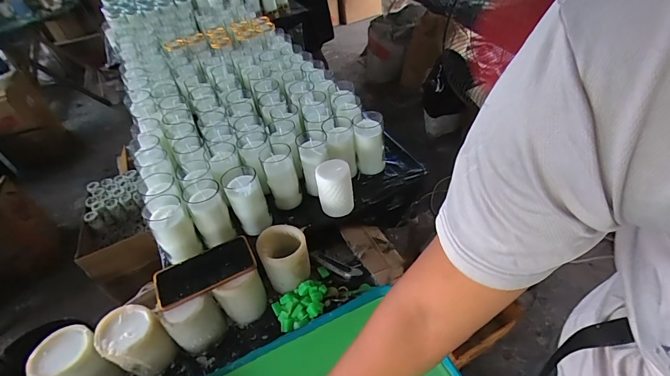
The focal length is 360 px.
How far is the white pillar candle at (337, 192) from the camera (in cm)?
73.9
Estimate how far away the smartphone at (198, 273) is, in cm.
60.4
